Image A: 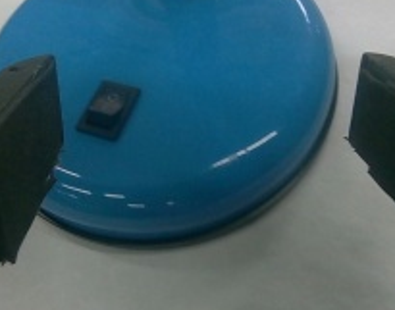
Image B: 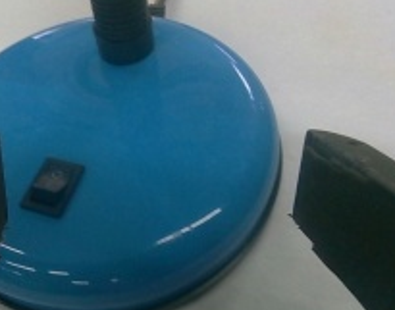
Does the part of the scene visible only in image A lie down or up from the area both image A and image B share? Down.
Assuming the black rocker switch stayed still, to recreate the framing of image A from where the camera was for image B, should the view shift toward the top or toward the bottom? Toward the bottom.
